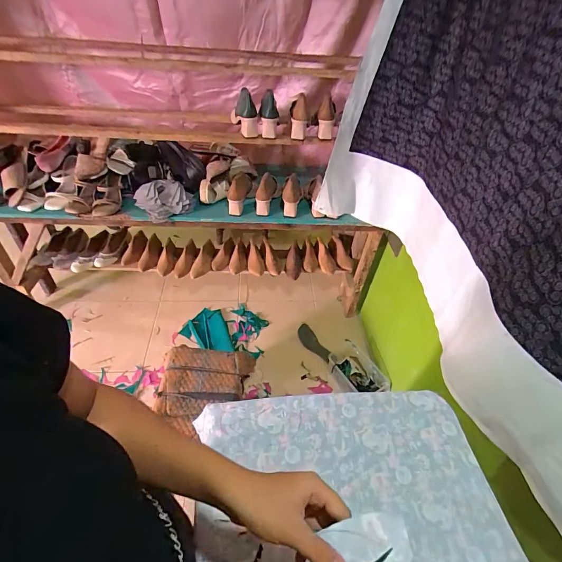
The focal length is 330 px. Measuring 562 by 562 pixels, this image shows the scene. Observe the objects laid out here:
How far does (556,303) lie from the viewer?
1.747 ft

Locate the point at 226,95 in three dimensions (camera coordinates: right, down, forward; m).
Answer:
(-0.222, -0.760, 1.349)

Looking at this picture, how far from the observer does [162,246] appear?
1.669 m

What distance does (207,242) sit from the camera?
166.7cm

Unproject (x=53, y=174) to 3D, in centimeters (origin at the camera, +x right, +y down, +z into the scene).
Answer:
(-85.6, -40.0, 123.5)

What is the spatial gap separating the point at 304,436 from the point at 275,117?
3.208 ft

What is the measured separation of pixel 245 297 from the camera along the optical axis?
176.5 centimetres

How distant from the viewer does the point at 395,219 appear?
119.5 cm

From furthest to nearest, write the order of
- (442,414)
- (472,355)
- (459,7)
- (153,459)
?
1. (459,7)
2. (472,355)
3. (442,414)
4. (153,459)

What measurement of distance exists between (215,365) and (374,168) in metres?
0.893

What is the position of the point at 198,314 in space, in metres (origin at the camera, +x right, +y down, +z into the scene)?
(-0.419, 0.168, 1.678)

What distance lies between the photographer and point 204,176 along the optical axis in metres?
1.270

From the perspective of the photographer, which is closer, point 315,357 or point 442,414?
point 442,414

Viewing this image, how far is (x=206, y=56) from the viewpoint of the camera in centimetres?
108.7

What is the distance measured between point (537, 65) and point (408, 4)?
0.486 m

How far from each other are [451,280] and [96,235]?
1577 millimetres

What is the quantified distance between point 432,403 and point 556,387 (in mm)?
202

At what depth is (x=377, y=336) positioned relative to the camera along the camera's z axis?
1.639 metres

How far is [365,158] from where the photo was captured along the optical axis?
44.94 inches

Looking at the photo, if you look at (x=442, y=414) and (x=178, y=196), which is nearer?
(x=442, y=414)

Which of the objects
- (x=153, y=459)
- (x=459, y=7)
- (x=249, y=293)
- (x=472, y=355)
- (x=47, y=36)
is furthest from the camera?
(x=249, y=293)

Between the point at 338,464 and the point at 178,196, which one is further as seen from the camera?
the point at 178,196

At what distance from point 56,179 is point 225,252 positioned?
0.735 meters
